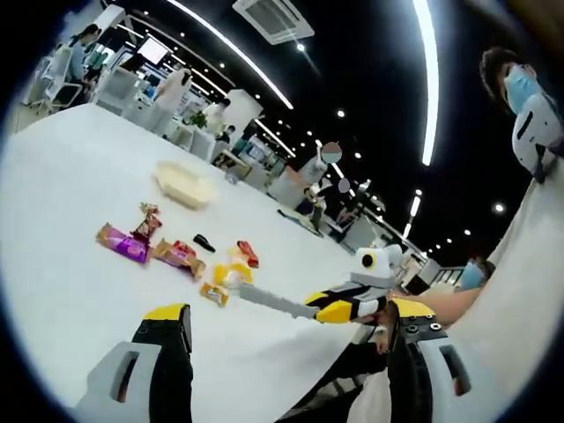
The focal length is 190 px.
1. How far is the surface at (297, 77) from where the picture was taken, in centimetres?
295.4 cm
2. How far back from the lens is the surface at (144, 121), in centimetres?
157.3 cm
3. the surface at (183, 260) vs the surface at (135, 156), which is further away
the surface at (135, 156)
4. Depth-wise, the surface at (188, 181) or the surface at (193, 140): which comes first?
the surface at (188, 181)
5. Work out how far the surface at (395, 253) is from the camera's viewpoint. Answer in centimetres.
26.7 cm
